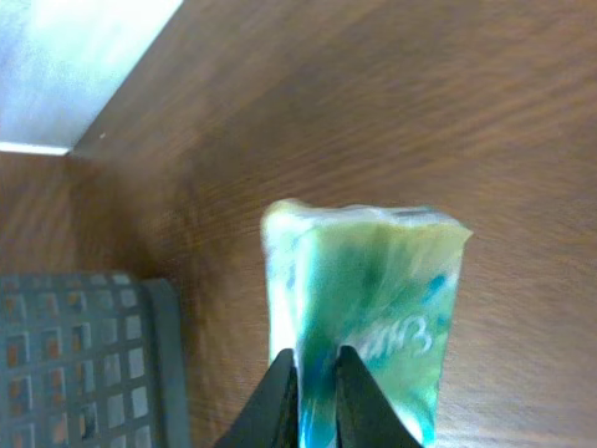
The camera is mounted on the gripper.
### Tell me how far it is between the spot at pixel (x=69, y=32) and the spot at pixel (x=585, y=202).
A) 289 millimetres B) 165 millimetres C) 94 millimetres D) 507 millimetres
D)

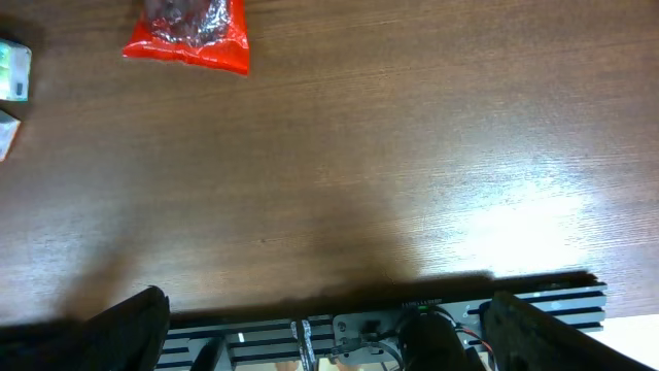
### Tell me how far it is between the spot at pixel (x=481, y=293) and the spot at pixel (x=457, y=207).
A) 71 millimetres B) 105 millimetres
B)

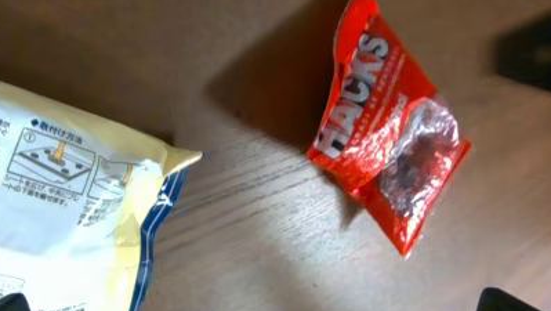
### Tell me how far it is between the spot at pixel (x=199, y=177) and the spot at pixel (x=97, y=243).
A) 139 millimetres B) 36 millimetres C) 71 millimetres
C)

